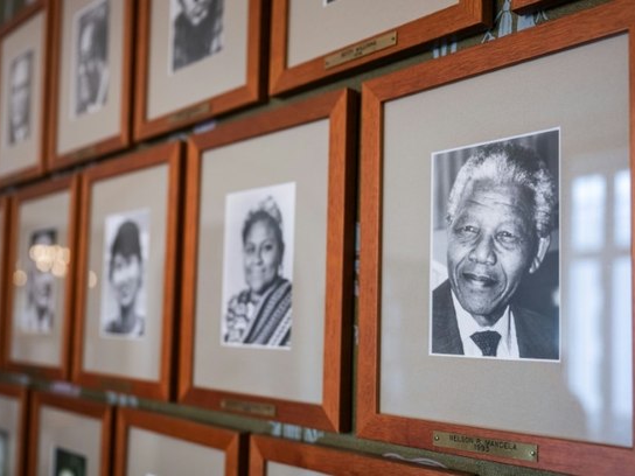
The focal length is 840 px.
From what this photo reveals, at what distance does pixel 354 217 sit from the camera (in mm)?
911

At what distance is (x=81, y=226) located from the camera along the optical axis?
1.43m

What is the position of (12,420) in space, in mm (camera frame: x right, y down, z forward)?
(-594, 355, 1629)

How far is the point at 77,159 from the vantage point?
1441 mm

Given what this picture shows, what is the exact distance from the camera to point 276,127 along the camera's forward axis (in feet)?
3.33

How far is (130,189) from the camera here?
1303 millimetres

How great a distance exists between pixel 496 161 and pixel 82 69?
931 millimetres

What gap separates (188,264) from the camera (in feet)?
3.78

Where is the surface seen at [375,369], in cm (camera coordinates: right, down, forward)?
(6, 13, 86)

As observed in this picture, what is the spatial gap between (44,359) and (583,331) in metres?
1.11

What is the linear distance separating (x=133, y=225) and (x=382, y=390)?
1.91ft

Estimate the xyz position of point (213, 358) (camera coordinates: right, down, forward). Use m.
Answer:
(-0.14, 0.16, 1.10)

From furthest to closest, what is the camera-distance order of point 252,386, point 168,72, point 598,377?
point 168,72
point 252,386
point 598,377

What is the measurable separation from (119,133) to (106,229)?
16 centimetres

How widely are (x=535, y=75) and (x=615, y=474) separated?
0.34m

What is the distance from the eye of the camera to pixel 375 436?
85 centimetres

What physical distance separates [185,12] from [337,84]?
1.18 feet

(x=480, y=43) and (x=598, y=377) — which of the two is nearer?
(x=598, y=377)

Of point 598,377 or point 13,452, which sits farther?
point 13,452

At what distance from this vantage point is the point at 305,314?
0.95 metres

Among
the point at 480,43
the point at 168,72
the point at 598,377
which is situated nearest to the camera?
the point at 598,377

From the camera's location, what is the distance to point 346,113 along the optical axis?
0.91 metres

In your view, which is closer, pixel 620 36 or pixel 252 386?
pixel 620 36
